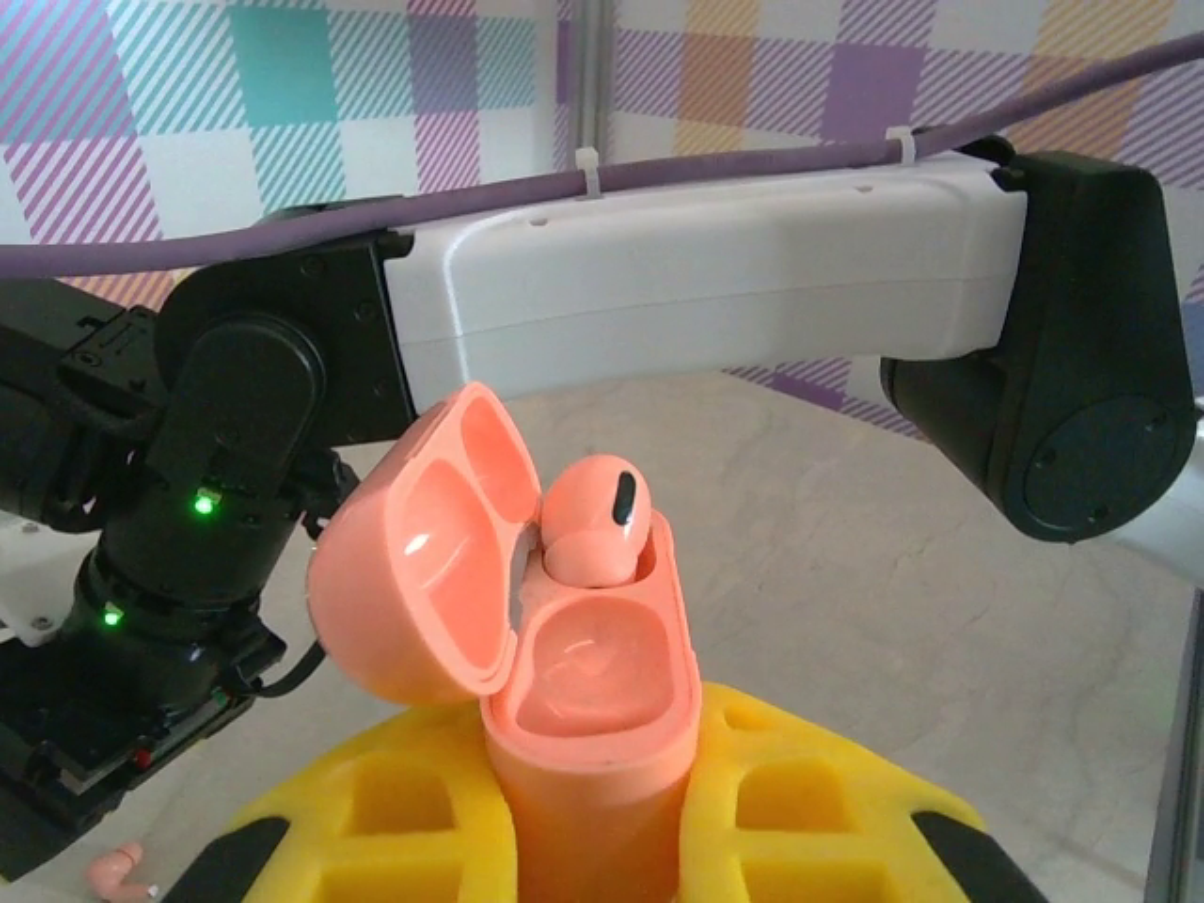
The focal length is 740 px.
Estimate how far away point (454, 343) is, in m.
0.202
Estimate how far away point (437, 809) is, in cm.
6.7
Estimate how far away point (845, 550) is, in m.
0.568
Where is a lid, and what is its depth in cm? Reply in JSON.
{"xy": [403, 584], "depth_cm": 5.8}
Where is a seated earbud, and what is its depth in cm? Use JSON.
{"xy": [595, 518], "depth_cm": 9.2}
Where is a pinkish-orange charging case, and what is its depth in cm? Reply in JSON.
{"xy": [587, 687], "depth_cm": 7.4}
